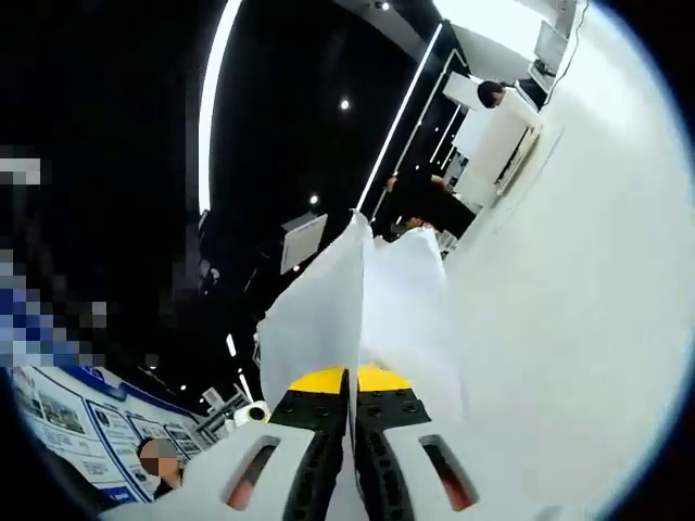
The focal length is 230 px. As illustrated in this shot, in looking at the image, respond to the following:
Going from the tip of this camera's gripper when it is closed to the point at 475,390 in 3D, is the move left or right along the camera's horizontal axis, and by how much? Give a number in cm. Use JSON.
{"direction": "right", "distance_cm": 8.8}

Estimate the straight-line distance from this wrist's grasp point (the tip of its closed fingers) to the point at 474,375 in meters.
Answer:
0.11

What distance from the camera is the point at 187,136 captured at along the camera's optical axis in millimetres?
1472

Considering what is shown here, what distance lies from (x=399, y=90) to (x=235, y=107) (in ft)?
9.71

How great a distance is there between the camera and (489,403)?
0.11 meters

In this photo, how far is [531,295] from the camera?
0.497 feet

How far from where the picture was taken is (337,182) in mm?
3789

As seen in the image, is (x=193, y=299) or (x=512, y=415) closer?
(x=512, y=415)

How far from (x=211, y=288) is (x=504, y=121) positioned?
3.907ft

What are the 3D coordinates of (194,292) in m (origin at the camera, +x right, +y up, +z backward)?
(-0.639, -0.119, -0.797)

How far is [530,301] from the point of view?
0.15 metres

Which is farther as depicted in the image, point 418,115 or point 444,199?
point 418,115

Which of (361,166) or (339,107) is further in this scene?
(361,166)

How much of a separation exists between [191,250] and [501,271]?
39.18 inches

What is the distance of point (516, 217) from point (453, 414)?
0.36 metres

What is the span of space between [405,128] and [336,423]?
532.9cm

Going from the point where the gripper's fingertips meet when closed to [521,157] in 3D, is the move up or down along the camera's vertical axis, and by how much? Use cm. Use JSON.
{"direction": "up", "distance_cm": 35.2}

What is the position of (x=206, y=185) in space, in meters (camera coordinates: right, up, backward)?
(-1.192, 0.668, -1.586)

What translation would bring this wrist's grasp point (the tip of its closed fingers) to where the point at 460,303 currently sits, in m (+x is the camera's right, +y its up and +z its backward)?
(0.183, -0.012, -0.229)

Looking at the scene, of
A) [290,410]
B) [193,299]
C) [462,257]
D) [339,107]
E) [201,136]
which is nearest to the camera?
[290,410]

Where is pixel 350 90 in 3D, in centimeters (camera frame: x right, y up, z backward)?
(2.9, 244.3, -254.8)

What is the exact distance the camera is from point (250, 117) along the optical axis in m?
1.91

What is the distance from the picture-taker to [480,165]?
23.41 inches

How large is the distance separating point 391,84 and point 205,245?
388.9cm

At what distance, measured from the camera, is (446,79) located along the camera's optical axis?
12.331ft

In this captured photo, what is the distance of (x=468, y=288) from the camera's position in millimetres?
371

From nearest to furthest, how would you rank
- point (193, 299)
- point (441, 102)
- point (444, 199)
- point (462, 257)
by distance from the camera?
point (462, 257), point (193, 299), point (444, 199), point (441, 102)
